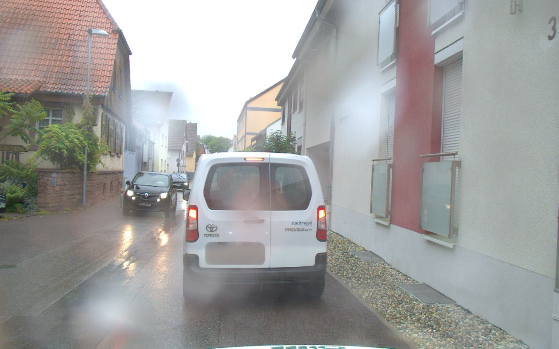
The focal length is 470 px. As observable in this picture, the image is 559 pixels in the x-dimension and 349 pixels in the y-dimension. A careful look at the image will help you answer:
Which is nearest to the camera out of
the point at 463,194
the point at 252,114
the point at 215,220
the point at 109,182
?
the point at 215,220

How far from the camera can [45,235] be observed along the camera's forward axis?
10.7 meters

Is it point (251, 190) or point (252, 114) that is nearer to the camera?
point (251, 190)

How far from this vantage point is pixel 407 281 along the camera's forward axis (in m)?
7.24

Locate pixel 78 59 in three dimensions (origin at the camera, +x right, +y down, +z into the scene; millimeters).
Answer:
(-8675, -4520, 19795)

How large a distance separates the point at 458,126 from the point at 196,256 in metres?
3.88

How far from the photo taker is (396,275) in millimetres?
7628

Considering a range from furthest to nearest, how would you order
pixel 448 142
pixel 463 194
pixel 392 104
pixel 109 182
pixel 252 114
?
pixel 252 114, pixel 109 182, pixel 392 104, pixel 448 142, pixel 463 194

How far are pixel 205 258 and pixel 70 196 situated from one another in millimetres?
13221

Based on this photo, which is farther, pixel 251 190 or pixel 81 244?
pixel 81 244

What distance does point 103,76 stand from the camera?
19.5 m

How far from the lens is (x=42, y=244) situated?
9603 mm

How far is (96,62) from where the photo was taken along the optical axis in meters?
19.9

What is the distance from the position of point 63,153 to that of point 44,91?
319cm

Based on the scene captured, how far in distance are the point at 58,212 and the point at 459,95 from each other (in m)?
13.8

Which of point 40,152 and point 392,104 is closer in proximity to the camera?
point 392,104

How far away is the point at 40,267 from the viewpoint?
742 centimetres

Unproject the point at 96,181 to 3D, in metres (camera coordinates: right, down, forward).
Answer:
(-7.51, 0.38, 18.80)

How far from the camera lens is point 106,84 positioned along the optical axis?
19.2m

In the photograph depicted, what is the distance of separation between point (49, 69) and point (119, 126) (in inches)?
218

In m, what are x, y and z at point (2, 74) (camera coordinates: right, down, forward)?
(-11.04, -3.65, 18.44)

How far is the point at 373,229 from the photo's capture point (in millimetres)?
9724

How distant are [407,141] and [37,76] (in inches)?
645
